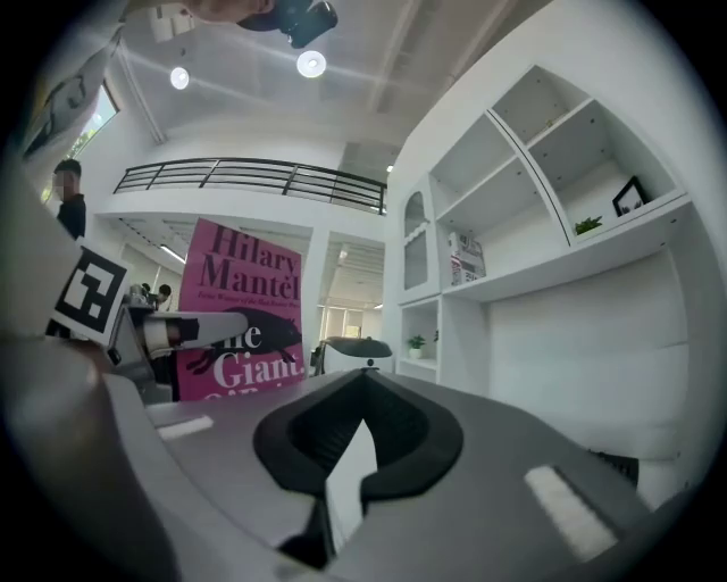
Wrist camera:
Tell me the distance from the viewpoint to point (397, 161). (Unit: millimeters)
2235 mm

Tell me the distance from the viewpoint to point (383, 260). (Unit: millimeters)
3068 mm

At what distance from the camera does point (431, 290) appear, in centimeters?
61.9 cm

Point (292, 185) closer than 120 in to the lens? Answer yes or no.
Yes

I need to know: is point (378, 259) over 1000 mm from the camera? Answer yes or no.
Yes

